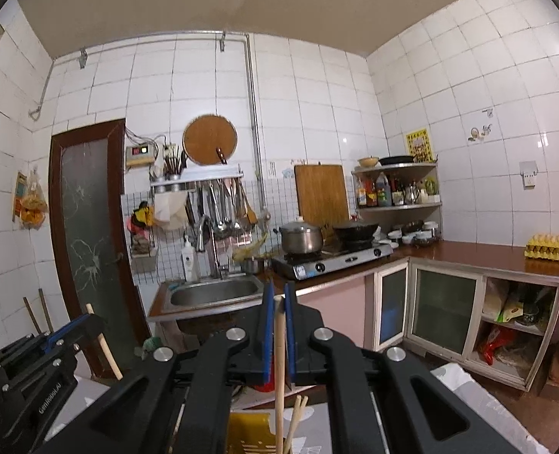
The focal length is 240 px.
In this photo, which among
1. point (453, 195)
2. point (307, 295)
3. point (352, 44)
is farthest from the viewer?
point (352, 44)

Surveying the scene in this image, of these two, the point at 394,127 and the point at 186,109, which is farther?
the point at 394,127

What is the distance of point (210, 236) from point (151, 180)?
522 mm

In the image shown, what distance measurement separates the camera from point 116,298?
4.200ft

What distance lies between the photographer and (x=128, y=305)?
1303 millimetres

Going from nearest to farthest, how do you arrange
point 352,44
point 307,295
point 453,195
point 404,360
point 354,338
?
1. point 404,360
2. point 307,295
3. point 354,338
4. point 453,195
5. point 352,44

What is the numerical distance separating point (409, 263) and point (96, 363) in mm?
2390

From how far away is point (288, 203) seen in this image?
1687 mm

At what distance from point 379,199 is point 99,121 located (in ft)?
7.35

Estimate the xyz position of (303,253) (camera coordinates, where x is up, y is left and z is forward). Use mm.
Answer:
(-155, -139, 1345)

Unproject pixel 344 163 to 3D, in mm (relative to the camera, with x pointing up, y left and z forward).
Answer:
(531, -544, 1879)

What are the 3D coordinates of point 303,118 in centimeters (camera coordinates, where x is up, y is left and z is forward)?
(86.7, -19.2, 173.3)

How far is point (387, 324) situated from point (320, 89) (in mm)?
1944

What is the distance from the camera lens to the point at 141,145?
4.164 ft

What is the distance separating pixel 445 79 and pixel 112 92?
101.29 inches

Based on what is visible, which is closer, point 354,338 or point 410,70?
point 354,338

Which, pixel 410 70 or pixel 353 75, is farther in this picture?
pixel 353 75

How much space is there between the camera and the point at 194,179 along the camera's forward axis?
1.37 metres

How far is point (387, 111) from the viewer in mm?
1973

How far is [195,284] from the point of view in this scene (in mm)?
1299

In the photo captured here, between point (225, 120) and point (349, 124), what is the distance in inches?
43.29

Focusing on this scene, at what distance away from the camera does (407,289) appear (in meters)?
1.39

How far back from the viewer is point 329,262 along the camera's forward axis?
1231mm
